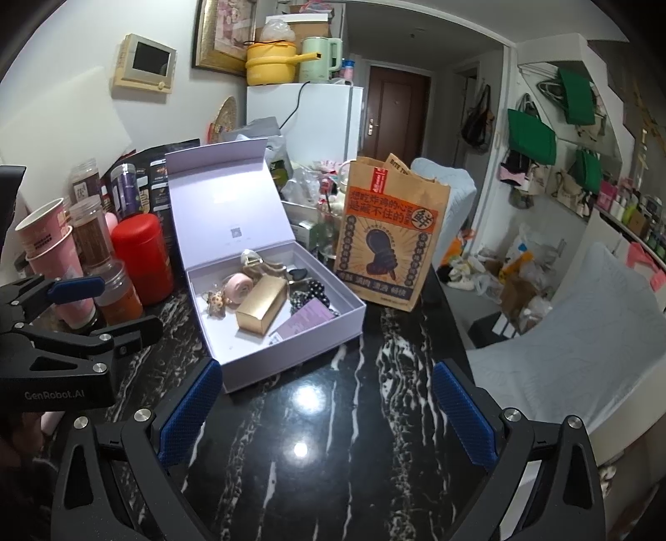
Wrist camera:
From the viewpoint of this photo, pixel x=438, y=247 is 0.67 m away.
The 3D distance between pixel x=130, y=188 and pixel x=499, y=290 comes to 2.16 m.
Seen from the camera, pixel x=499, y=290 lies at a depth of 1.67 m.
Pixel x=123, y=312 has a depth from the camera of 0.32 m.
